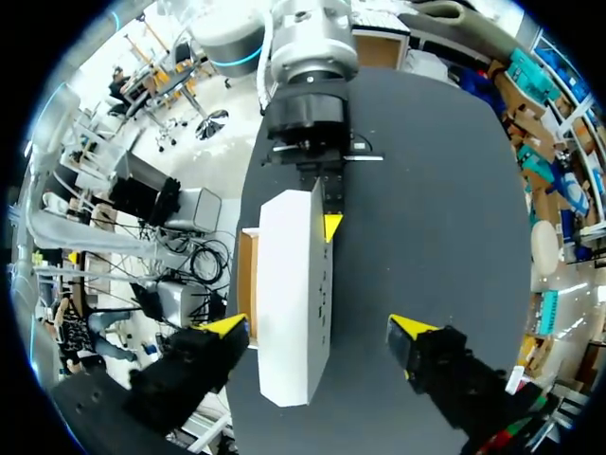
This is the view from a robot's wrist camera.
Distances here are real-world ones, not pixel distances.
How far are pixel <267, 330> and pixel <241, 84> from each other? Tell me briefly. Approximately 2.307 m.
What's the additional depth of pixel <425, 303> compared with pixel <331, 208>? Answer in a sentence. Pixel <425, 303> sits 0.088 m further back.
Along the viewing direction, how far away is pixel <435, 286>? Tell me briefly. 0.298 m from the camera.
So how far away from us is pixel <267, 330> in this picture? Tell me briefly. About 0.153 m from the camera.
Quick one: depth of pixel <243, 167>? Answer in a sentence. That's 1.258 m.
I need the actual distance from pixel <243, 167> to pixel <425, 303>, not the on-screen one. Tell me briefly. 1.346 m or so.
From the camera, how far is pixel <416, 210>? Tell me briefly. Close to 0.324 m.
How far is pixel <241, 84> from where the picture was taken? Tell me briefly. Around 1.489 m.
